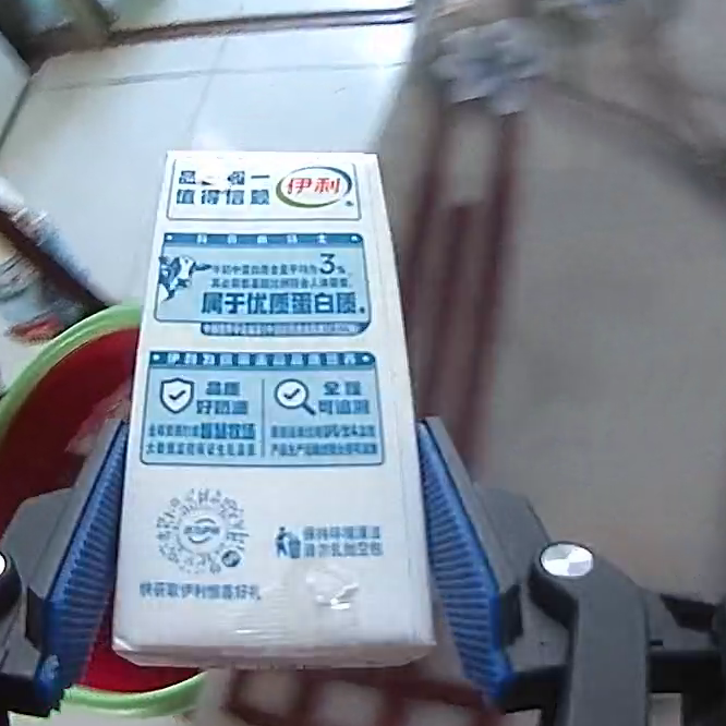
Width-wise, the white milk carton at (269, 498) comes in at 5.0 cm.
